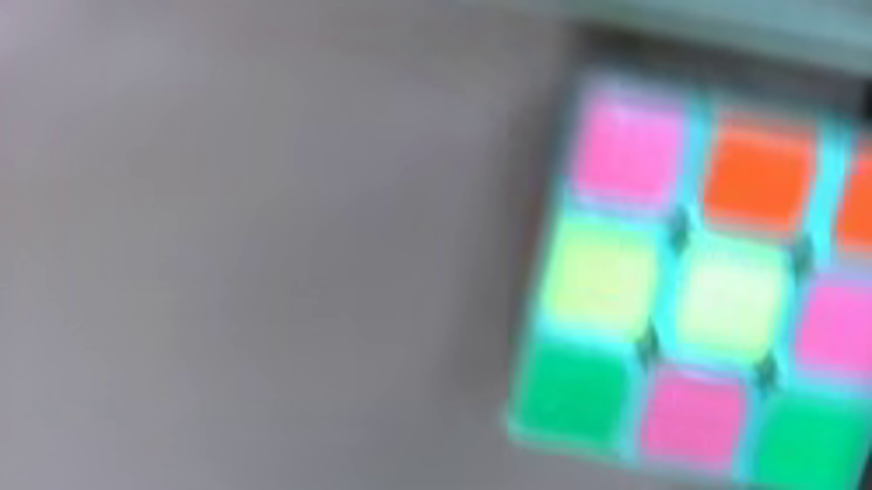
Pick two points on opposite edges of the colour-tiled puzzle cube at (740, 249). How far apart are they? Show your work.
True size ≈ 5.6 cm
Endpoints: (688, 472), (773, 111)
Size in pixels = √((773 − 688)² + (472 − 111)²) = 371 px
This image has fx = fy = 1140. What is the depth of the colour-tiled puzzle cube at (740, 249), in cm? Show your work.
Depth = focal length × true size / size in pixels = 1140 × 5.6 / 371 = 17.2 cm
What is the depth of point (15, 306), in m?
0.242
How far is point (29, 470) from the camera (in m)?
0.252
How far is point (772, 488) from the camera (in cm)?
17.6
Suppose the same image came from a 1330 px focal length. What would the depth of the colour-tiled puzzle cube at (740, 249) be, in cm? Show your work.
Depth = focal length × true size / size in pixels = 1330 × 5.6 / 371 = 20.1 cm
